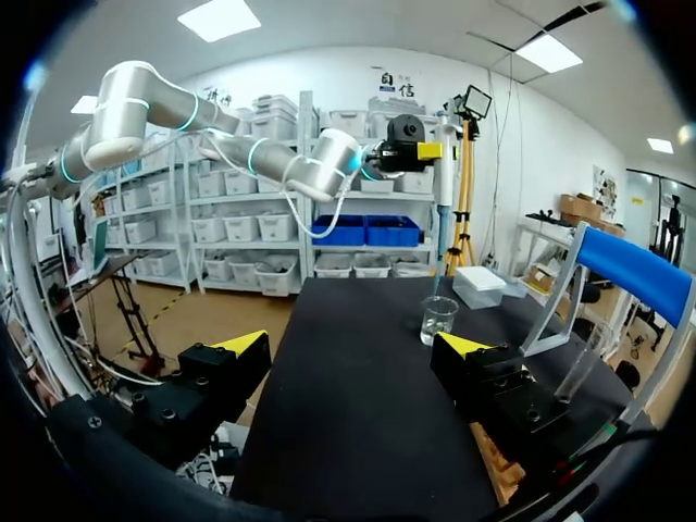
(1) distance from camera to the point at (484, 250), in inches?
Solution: Close to 95.4 inches.
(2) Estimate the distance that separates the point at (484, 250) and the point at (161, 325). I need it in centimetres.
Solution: I'd say 344.5 centimetres.
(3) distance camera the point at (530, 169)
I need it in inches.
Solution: The depth is 83.6 inches.
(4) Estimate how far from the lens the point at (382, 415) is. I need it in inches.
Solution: About 10.2 inches.
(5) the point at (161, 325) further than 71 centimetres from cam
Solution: yes
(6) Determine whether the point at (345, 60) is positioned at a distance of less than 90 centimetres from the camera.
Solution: no
